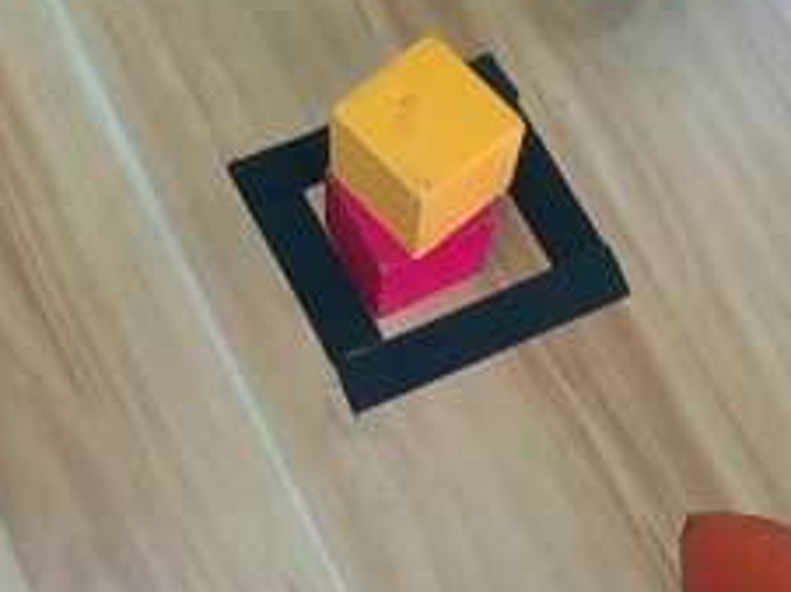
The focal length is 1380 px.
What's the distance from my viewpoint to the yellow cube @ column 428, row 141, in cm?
38.9 centimetres

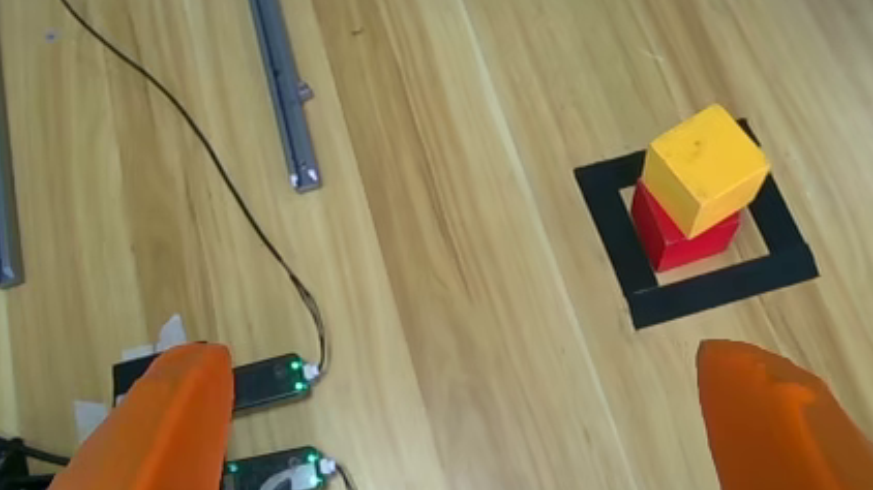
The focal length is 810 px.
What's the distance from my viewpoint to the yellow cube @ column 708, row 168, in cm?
36.9 centimetres

